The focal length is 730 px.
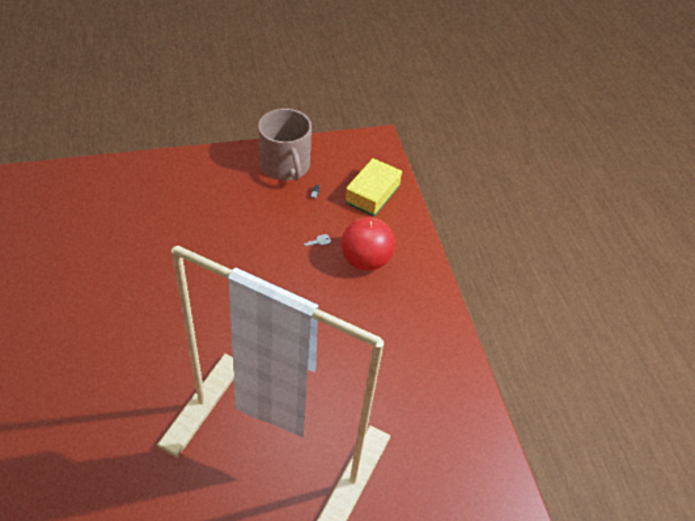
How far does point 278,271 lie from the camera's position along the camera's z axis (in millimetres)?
1137

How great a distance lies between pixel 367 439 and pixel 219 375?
0.219 meters

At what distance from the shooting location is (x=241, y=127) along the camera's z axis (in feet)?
7.855

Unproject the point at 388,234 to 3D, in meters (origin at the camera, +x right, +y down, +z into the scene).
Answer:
(0.061, -0.038, 1.111)

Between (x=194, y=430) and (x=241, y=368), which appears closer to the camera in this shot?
(x=241, y=368)

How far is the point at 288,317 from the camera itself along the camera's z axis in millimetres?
708

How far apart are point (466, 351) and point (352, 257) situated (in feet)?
0.710

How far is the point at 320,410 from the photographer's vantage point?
0.986 meters

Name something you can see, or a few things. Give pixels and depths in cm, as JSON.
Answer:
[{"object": "mug", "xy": [284, 155], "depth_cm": 122.5}, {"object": "sponge", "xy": [373, 187], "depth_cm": 121.7}]

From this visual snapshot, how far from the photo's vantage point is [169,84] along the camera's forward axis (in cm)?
251.7

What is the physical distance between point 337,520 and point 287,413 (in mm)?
151

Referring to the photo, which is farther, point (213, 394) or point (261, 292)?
point (213, 394)

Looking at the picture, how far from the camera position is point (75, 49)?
2.615 metres

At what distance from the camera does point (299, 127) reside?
4.203 ft

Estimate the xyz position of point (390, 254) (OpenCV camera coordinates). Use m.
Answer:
(0.065, -0.009, 1.119)

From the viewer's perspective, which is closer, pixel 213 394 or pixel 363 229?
pixel 213 394

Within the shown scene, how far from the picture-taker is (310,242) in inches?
46.33

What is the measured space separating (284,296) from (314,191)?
1.854ft
